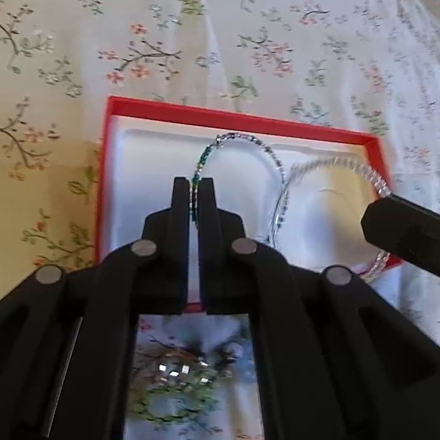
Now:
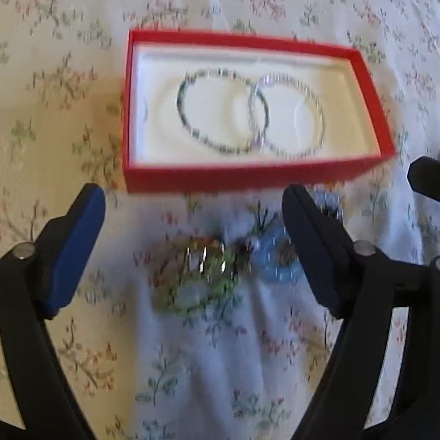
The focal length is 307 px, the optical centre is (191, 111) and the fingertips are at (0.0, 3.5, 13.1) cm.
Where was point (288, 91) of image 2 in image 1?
[294, 184]
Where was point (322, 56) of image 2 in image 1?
[336, 142]
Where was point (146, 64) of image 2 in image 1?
[127, 144]
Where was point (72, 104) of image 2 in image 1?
[25, 173]
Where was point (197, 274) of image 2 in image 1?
[171, 384]
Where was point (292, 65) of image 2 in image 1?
[302, 150]
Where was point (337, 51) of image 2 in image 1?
[353, 137]
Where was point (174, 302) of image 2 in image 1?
[146, 411]
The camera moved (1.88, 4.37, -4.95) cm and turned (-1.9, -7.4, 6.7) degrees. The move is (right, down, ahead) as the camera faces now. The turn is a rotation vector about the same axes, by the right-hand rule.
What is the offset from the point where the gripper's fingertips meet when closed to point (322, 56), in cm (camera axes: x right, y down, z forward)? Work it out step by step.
Same point in image 1: (336, 142)
Lens distortion: significant, but it mostly cancels in the depth
Without the rotation = (336, 142) rotated by (1.9, 7.4, -6.7) degrees = (390, 113)
Parallax in x = 390 − 322 = 68 px
Pixels from centre = 390 − 191 = 199 px
Depth = (focal length × move right − pixels from centre × move ahead) / parallax = (307 × 1.88 − 199 × (-4.95)) / 68 = (577.16 − (-985.05)) / 68 = 1562.21 / 68 = 23.0 cm
Right of the camera ≈ 10.5 cm
Down from the camera ≈ -4.4 cm
From the fingertips = (right, down, depth) − fingertips = (10.5, -4.4, 23.0) − (0.0, 3.5, 13.1) = (10.5, -7.9, 9.9) cm
Between the fingers? no
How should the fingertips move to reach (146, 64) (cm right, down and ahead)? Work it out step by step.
Same point in image 1: (127, 144)
Lens distortion: small
Without the rotation = (127, 144) rotated by (1.9, 7.4, -6.7) degrees = (171, 138)
Parallax in y = 138 − 64 = 74 px
Pixels from centre = 138 − 111 = 27 px
Depth = (focal length × move down − pixels from centre × move ahead) / parallax = (307 × 4.37 − 27 × (-4.95)) / 74 = (1341.59 − (-133.65)) / 74 = 1475.24 / 74 = 19.9 cm
Right of the camera = (x − centre x) × depth / focal length = (146 − 191) × 19.9 / 307 = -2.9 cm
Down from the camera = (y − centre y) × depth / focal length = (64 − 111) × 19.9 / 307 = -3.0 cm
From the fingertips = (right, down, depth) − fingertips = (-2.9, -3.0, 19.9) − (0.0, 3.5, 13.1) = (-2.9, -6.5, 6.8) cm
Between the fingers? no
